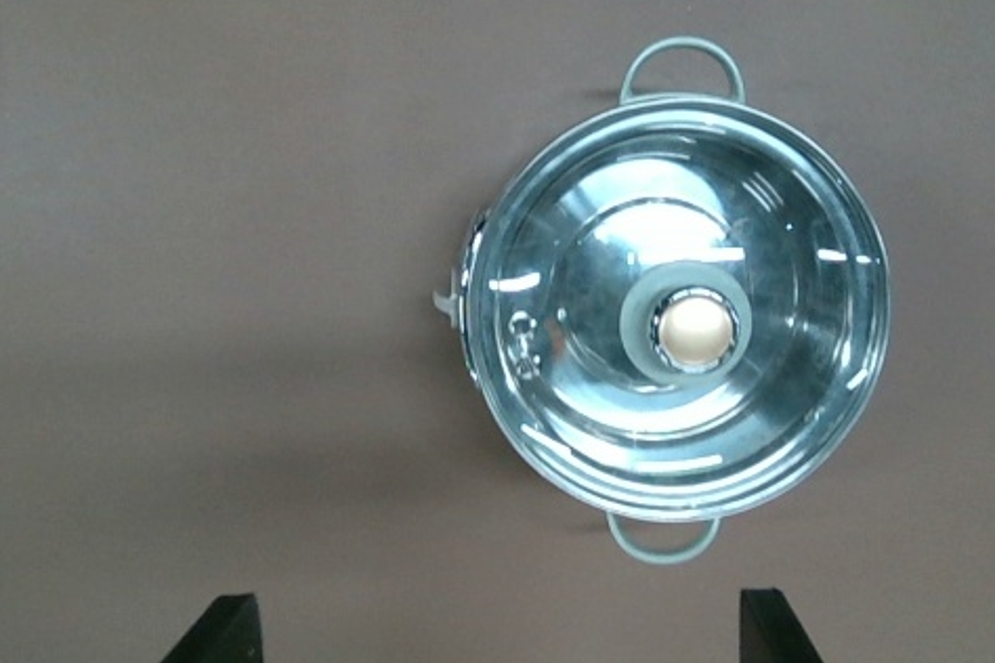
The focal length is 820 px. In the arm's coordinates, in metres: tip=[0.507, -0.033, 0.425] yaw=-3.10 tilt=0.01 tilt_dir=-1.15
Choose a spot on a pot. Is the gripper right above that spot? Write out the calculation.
Pot: at (668, 301)
Spot straight below the gripper: (534, 345)
Error right in the image ≈ 0.070 m
Error up in the image ≈ 0.036 m
Image right, in the arm's axes = (cos(yaw), sin(yaw)) = (cos(-3.10), sin(-3.10)) = (-0.999, -0.042)
Image up, in the arm's axes = (-sin(yaw), cos(yaw)) = (0.042, -0.999)
Move = error right * image right + error up * image up = 0.070 * (-0.999, -0.042) + 0.036 * (0.042, -0.999) = (-0.068, -0.039) m
New position = tip + move = (0.507, -0.033) + (-0.068, -0.039) = (0.439, -0.072) m
Length of the move = sqrt((-0.068)^2 + (-0.039)^2) = 0.078 m
Lined up (within 0.02 m)? 0.078 >= 0.02, so no
